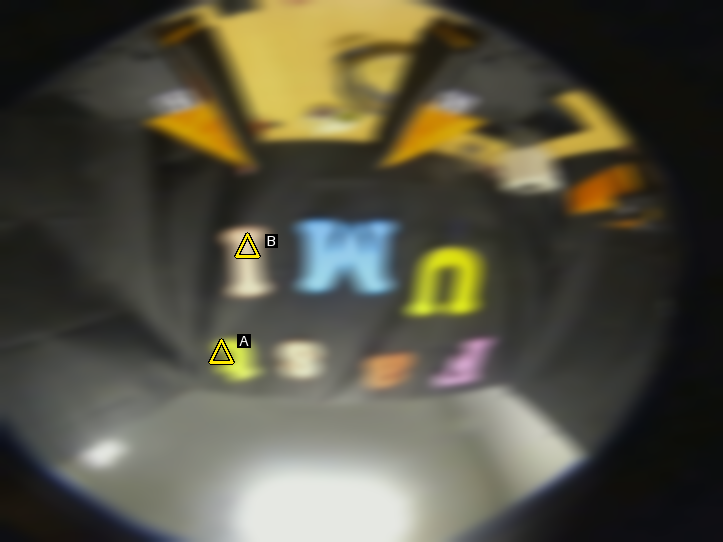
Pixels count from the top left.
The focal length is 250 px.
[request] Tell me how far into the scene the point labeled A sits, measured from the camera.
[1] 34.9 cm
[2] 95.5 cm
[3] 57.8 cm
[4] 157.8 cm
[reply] 2
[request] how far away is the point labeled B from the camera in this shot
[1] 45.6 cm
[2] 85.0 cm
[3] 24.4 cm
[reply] 2
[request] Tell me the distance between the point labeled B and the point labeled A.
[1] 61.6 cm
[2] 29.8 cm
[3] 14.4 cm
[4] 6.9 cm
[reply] 1
